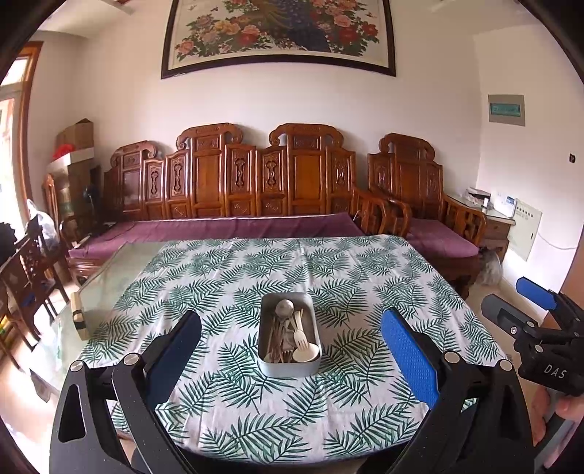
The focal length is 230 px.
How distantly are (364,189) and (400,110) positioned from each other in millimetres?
737

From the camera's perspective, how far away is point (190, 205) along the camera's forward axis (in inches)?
59.30

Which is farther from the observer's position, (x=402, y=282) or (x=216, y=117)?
(x=216, y=117)

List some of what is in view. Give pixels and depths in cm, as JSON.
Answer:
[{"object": "leaf-print cloth", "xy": [233, 412], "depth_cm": 31.3}, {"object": "pale fork", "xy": [299, 337], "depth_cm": 45.8}]

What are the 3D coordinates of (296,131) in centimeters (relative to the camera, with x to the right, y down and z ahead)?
(3.6, -80.6, 140.2)

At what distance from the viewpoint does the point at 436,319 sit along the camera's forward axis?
1.656ft

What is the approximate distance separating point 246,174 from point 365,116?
977 millimetres

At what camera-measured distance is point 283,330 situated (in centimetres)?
49.3

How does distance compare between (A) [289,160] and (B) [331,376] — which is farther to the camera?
(A) [289,160]

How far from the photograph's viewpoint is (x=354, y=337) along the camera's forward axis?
0.482 m

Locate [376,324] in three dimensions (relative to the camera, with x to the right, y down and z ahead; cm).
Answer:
(21.4, 19.3, 51.5)

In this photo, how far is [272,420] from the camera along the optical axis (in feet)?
1.001

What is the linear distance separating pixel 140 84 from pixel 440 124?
8.304ft

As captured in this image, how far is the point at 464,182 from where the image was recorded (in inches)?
61.83

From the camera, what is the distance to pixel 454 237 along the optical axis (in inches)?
48.43

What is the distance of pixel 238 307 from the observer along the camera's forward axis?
1.877 feet

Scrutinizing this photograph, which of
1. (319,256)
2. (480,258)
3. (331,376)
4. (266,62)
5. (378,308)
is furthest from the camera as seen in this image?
(266,62)

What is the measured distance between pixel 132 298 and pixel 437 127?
2237mm
